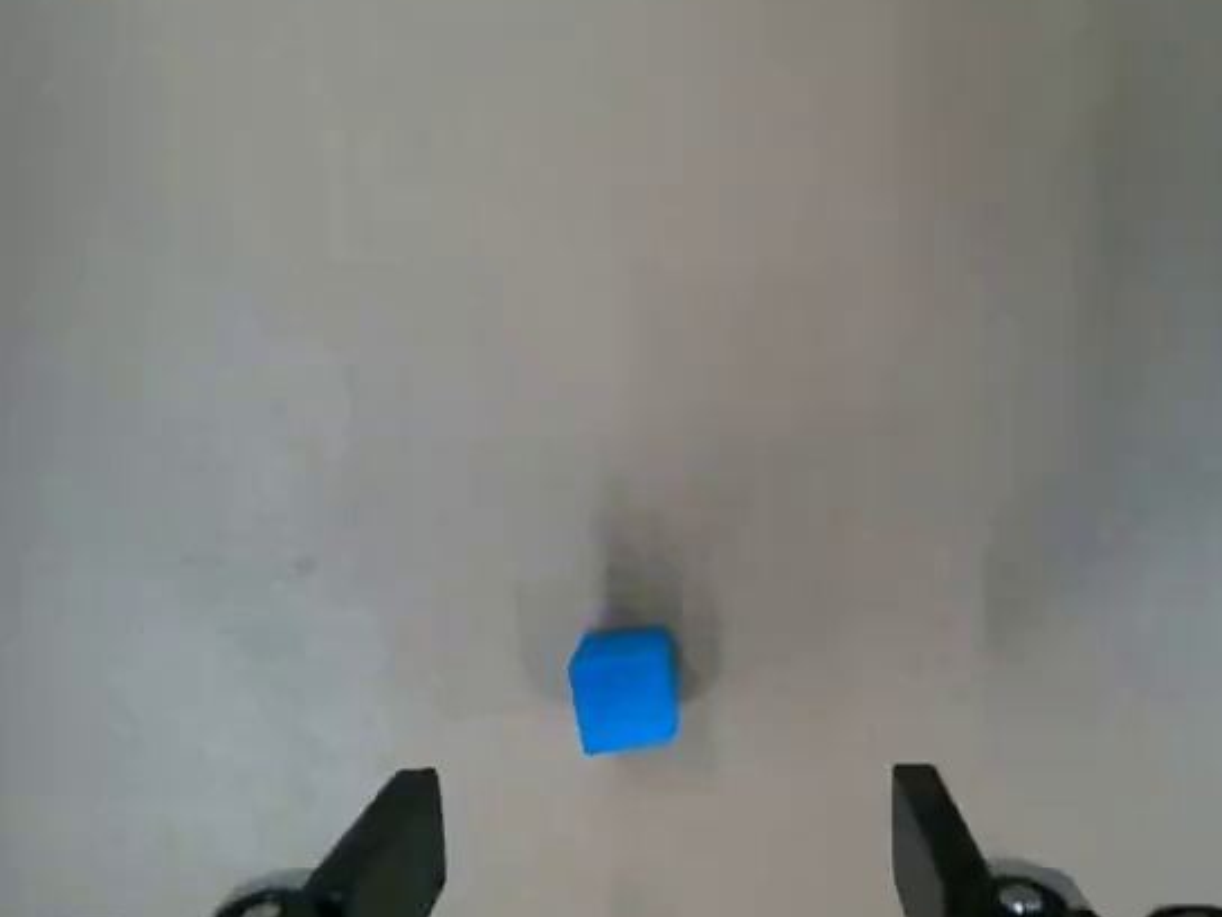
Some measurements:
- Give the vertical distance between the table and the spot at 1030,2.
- 0.0 centimetres
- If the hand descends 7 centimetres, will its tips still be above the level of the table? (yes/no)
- no
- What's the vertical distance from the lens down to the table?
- 19.1 centimetres
